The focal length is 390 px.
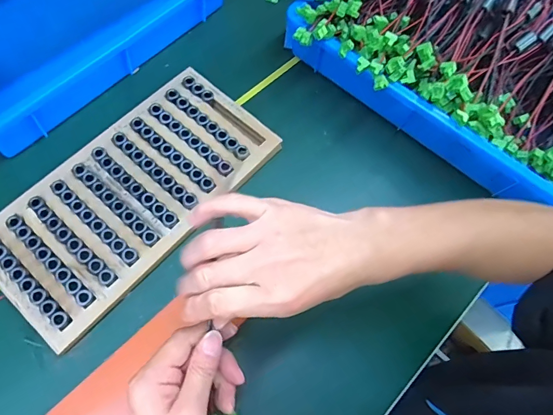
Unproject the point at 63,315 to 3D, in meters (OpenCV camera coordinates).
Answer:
(-0.221, 0.112, 0.381)

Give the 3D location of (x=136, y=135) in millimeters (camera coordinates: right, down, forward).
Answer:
(-178, -91, 475)

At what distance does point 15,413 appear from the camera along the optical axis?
0.366 meters

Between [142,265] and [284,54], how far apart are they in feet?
1.219

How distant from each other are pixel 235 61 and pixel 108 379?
47.1cm

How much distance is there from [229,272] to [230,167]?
0.231 meters

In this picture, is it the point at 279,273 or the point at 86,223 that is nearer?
the point at 279,273

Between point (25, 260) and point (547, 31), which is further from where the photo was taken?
point (547, 31)

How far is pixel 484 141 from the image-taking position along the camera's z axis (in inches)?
18.65

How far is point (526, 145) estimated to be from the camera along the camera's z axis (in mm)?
514

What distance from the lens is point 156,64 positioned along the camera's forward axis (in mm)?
581

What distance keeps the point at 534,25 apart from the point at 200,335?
1.724ft

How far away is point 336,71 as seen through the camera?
21.27 inches

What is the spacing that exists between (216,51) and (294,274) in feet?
1.466

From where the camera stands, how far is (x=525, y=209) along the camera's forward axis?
0.345 m

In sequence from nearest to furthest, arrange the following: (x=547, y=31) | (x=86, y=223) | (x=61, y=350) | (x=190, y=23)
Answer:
1. (x=61, y=350)
2. (x=86, y=223)
3. (x=547, y=31)
4. (x=190, y=23)

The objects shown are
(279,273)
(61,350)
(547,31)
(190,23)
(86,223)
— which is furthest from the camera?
(190,23)

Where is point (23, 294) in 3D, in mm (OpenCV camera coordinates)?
(-270, 92, 389)

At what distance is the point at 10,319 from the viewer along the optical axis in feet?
1.300

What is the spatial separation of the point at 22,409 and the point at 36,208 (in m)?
0.209

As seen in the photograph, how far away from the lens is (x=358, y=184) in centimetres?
56.0

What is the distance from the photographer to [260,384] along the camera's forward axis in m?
0.416

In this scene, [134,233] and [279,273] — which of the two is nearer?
[279,273]
